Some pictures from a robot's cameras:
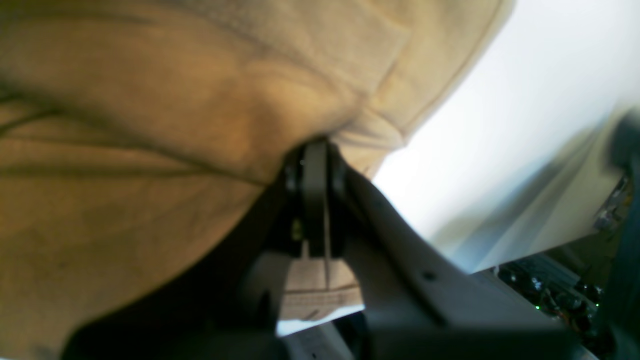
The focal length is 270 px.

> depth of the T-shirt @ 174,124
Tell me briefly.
About 8.6 centimeters.
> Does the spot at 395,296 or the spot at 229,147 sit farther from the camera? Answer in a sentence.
The spot at 229,147 is deeper.
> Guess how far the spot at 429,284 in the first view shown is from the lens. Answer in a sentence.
That's 5.6 centimeters.
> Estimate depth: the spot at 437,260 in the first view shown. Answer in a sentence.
It's roughly 6.3 centimeters from the lens.
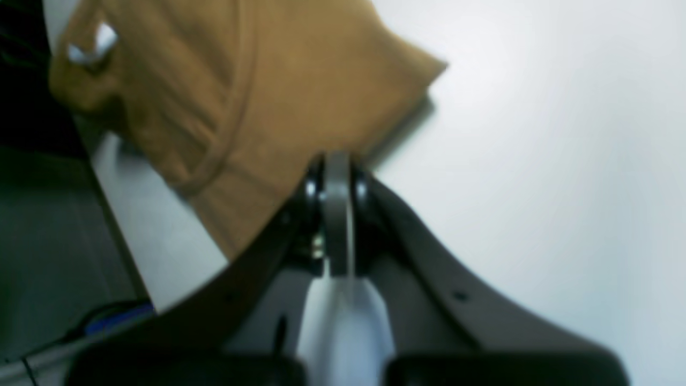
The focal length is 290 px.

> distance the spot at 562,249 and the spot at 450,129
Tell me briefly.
Approximately 7.9 centimeters.
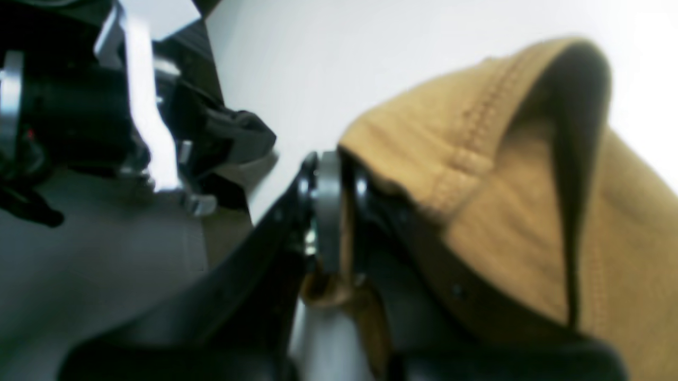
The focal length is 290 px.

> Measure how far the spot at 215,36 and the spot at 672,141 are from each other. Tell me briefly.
Roughly 45.1 centimeters in a straight line.
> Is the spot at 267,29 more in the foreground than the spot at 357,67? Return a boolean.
false
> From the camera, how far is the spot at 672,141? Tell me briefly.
Depth: 13.1 centimeters.
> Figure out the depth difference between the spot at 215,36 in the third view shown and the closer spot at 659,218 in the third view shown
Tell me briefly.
Around 26.6 centimeters deeper.
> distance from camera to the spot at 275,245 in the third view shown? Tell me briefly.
Around 7.1 centimeters.
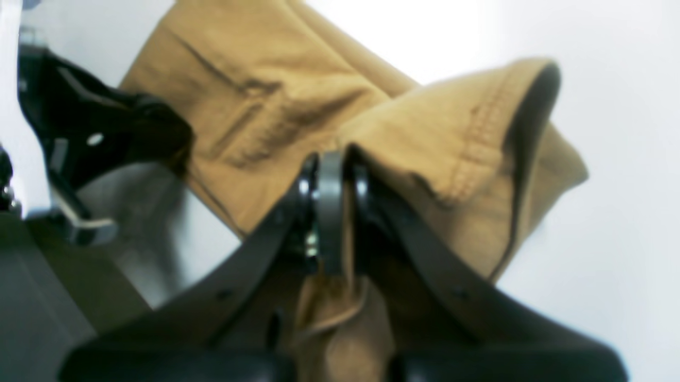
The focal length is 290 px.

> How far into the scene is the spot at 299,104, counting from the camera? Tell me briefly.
Roughly 18.1 centimeters.
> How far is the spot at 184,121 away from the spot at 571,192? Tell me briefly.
Roughly 25.5 centimeters.
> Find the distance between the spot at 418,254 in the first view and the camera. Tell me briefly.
Roughly 6.3 centimeters from the viewpoint.
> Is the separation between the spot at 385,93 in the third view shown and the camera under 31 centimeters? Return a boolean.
true
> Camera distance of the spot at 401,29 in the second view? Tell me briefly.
About 16.5 centimeters.
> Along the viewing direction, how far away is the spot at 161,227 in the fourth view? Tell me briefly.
About 23.3 centimeters.
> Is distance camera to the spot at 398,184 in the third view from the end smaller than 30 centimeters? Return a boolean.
true
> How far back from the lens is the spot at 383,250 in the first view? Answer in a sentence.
It's roughly 6.6 centimeters from the lens.
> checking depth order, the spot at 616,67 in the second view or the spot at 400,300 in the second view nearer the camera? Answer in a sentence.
The spot at 400,300 in the second view is in front.
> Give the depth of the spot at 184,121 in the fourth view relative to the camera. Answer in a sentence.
It's 20.4 centimeters away.
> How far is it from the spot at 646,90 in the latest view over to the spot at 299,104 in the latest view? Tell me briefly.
roughly 20.0 centimeters
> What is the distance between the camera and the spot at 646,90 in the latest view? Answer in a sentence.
It's roughly 16.3 centimeters from the lens.
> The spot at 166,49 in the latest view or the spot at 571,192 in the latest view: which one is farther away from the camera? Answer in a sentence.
The spot at 166,49 in the latest view is deeper.
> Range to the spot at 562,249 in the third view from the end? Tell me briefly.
About 13.9 centimeters from the camera.
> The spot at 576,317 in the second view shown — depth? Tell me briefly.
Close to 13.7 centimeters.
